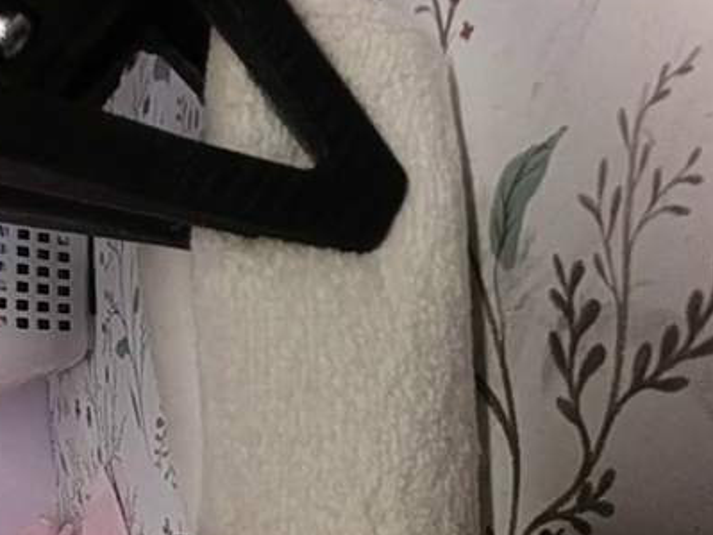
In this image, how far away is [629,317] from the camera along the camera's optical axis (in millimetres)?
88

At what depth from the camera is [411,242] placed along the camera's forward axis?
0.320 ft

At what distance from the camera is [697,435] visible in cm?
7.7

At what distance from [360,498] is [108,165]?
61mm

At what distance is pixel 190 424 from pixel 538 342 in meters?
0.162

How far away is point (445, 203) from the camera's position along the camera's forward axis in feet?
0.339

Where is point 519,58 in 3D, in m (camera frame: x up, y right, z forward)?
(0.039, 0.030, 0.107)

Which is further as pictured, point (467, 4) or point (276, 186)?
point (467, 4)

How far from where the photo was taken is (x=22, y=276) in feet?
1.035

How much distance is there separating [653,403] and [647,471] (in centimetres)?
1.1

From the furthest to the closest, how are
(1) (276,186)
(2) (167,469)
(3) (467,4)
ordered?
(2) (167,469)
(3) (467,4)
(1) (276,186)

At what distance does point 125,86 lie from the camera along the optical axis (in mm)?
329

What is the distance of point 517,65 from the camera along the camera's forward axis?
0.351 ft

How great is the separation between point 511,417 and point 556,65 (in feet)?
0.208

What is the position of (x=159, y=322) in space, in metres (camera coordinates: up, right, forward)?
(-0.024, -0.084, 0.251)

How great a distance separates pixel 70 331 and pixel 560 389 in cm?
31.3

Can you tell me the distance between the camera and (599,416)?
0.298ft

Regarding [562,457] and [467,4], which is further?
[467,4]

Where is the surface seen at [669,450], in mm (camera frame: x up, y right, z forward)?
(-27, 47, 80)

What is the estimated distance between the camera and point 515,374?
0.105 m

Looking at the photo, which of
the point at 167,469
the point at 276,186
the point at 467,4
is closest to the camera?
the point at 276,186

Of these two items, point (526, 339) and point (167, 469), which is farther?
point (167, 469)

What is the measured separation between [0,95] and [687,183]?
0.316 feet
